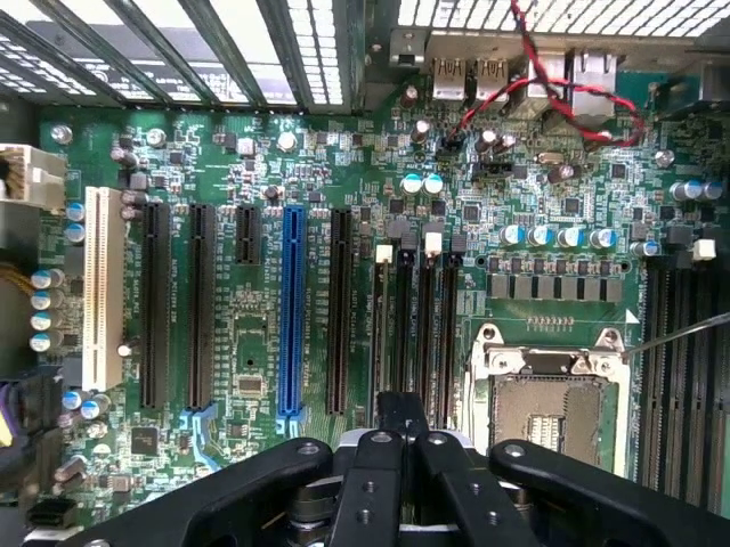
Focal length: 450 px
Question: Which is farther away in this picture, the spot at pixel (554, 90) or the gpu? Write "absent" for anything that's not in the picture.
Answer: absent

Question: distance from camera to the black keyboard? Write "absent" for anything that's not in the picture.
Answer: absent

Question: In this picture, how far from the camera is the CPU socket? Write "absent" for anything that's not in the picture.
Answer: Approximately 204 mm

